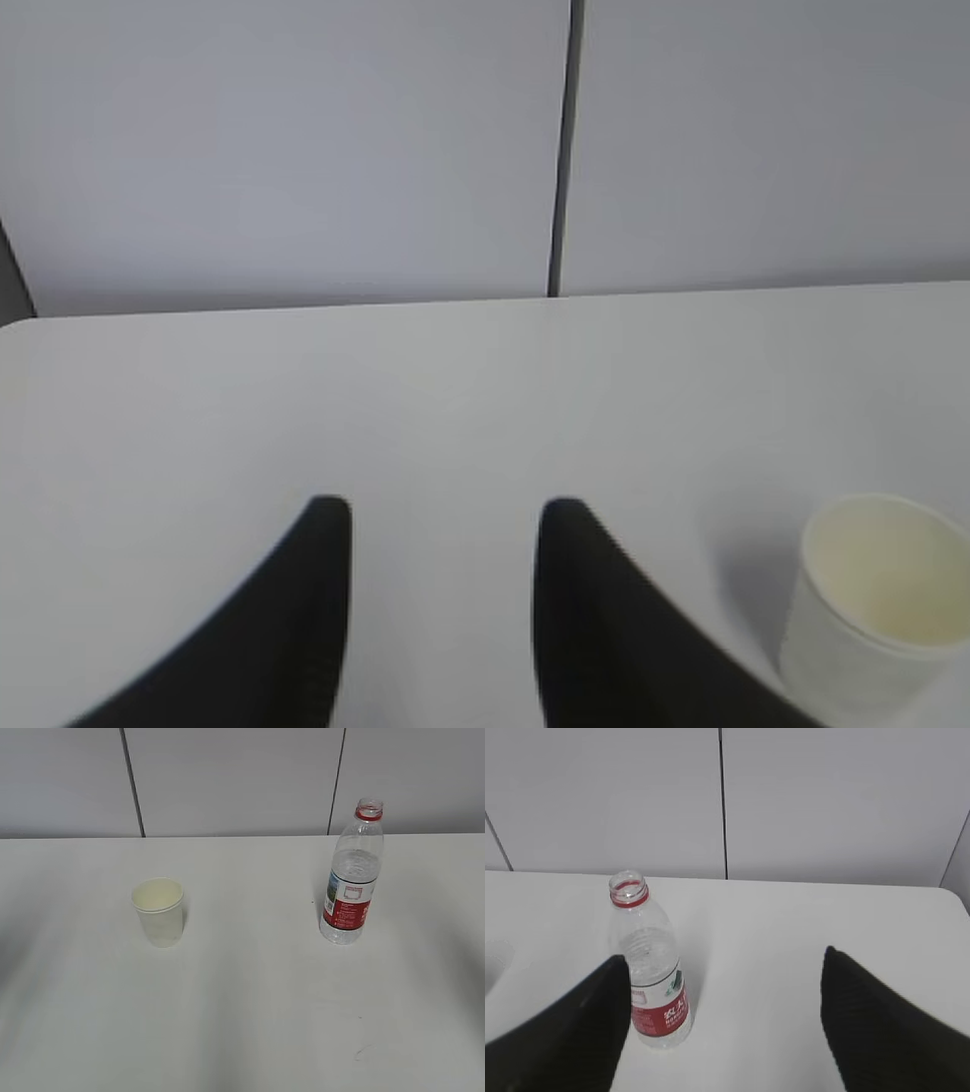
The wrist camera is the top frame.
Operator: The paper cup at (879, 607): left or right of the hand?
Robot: right
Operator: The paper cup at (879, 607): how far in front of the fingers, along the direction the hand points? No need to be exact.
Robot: 190 mm
